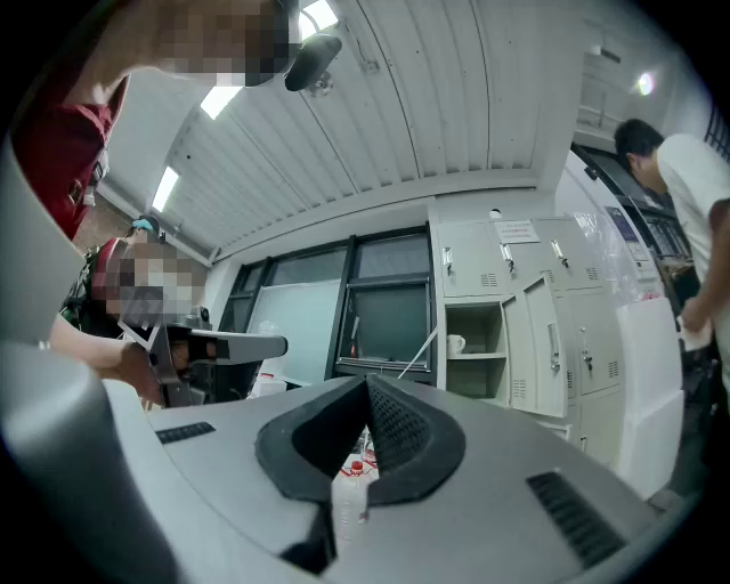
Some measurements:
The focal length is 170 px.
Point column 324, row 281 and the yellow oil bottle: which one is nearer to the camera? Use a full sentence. I can't tell, because I don't see any yellow oil bottle.
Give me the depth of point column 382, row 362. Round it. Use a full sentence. The distance between the lens and point column 382, row 362 is 1.4m.
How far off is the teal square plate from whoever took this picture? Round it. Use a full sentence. No teal square plate in view, so I can't say.
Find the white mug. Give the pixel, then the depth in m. column 457, row 345, 0.7m
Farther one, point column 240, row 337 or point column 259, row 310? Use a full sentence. Between point column 240, row 337 and point column 259, row 310, the greater distance from the camera belongs to point column 259, row 310.
